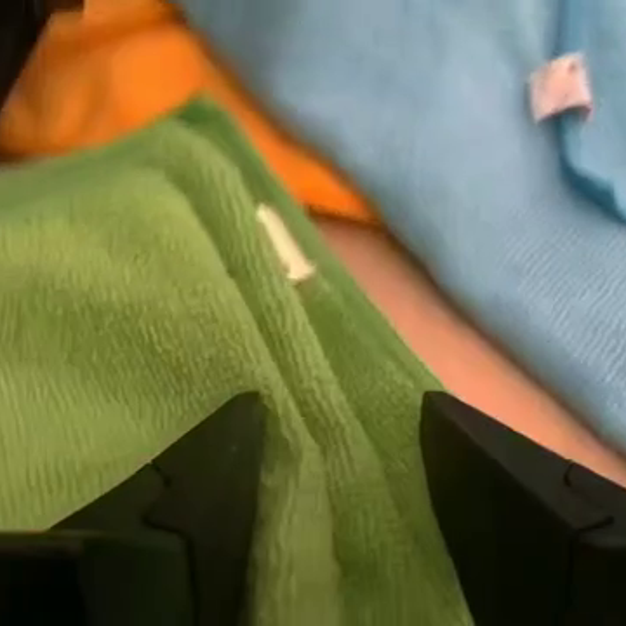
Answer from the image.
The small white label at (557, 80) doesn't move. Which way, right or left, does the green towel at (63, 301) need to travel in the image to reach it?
Right.
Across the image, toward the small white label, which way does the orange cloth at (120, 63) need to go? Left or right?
Right.
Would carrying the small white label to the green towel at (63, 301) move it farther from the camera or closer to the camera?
Closer.
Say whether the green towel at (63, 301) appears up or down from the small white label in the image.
Down.
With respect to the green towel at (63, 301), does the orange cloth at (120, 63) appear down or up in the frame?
Up.
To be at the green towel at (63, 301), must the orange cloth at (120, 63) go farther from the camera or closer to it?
Closer.
